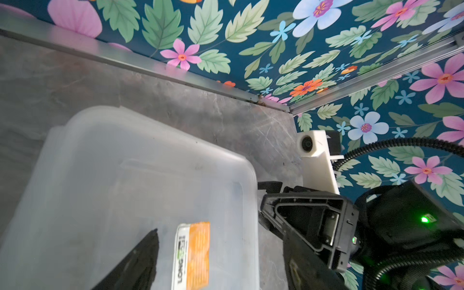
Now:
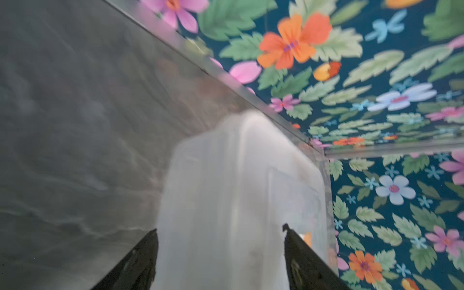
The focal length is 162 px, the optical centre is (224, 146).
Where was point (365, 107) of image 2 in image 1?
[288, 33]
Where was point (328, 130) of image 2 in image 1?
[271, 80]
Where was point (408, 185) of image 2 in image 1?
[380, 119]
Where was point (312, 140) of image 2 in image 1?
[264, 98]
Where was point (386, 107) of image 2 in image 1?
[315, 26]
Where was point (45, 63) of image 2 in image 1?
out of view
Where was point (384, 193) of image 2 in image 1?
[356, 136]
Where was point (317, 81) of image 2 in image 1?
[192, 6]
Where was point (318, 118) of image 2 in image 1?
[246, 65]
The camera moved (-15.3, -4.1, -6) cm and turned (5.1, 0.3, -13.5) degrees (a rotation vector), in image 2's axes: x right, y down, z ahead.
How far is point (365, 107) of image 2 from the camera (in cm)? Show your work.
In image 1: (288, 33)
Lens distortion: small, but non-square pixels can throw off triangulation
Estimated depth ~ 33.0 cm
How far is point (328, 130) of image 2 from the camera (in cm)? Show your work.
In image 1: (271, 80)
Lens distortion: small
Without the rotation = (271, 80) rotated by (-5.1, -0.3, 13.5) degrees = (281, 108)
Parallax in x = 281 - 328 = -47 px
Pixels from centre = 281 - 224 = 57 px
Depth = (focal length * move right - pixels from centre * move ahead) / parallax = (162 * (-15.3) - 57 * (-6)) / (-47) = (-2478.6 - (-342)) / (-47) = -2136.6 / (-47) = 45.5 cm
